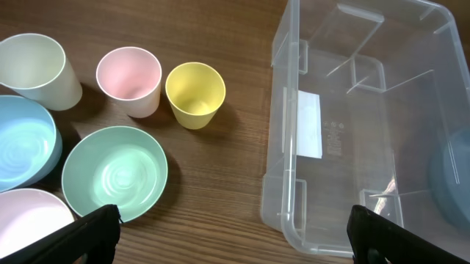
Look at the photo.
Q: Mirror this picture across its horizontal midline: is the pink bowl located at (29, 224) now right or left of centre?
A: Left.
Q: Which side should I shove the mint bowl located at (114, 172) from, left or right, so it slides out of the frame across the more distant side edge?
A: Left.
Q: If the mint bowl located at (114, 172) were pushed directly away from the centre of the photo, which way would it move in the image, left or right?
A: Left.
